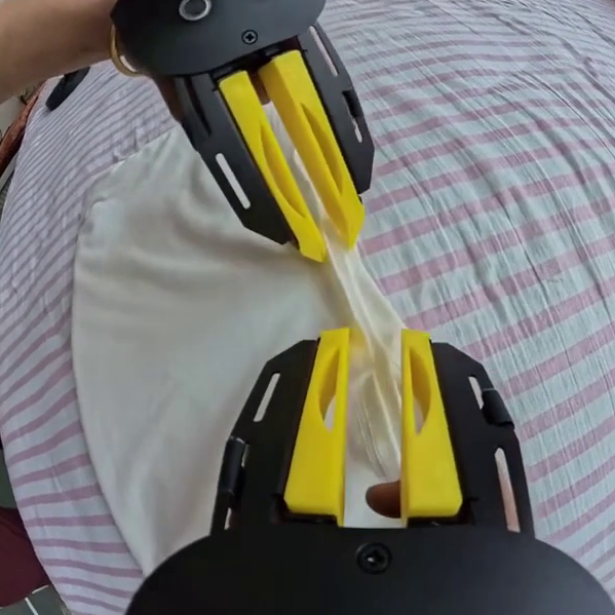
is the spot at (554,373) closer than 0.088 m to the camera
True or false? false
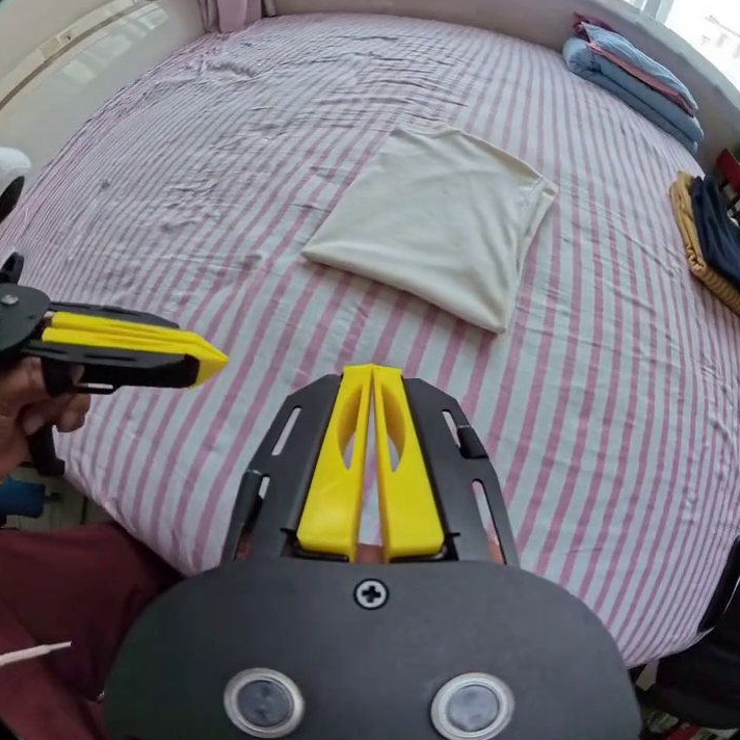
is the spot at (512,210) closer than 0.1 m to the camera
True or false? false
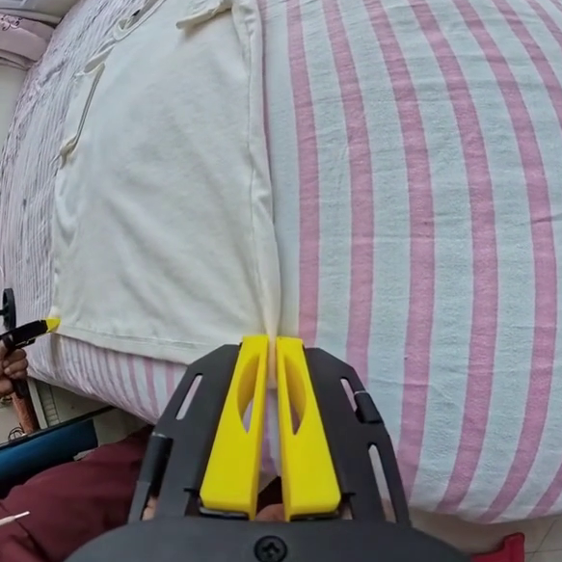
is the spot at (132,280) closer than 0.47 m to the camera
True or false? true
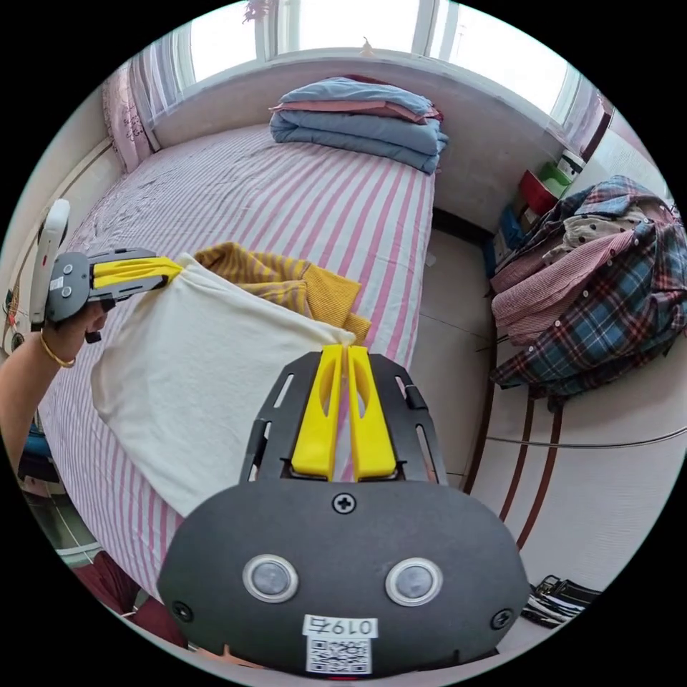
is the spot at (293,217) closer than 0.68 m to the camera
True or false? true
